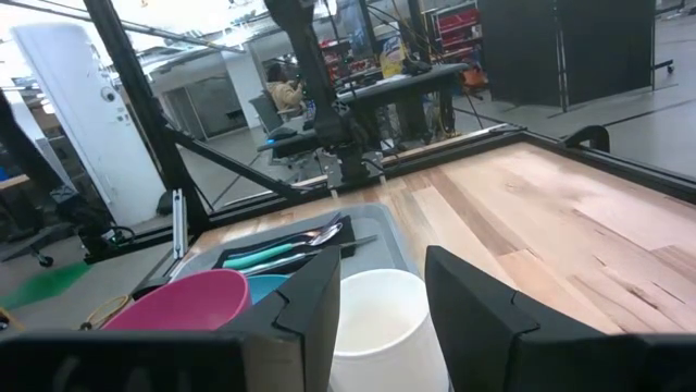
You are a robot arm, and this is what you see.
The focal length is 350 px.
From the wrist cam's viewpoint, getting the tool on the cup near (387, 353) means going down.
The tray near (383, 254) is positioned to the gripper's right.
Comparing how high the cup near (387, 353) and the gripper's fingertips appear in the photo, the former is lower.
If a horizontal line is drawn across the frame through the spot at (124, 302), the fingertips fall above it.
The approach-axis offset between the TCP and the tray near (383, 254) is 33 centimeters.
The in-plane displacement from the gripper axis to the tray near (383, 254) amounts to 4 centimeters to the right and 19 centimeters down.
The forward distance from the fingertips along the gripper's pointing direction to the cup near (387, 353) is 7 centimeters.
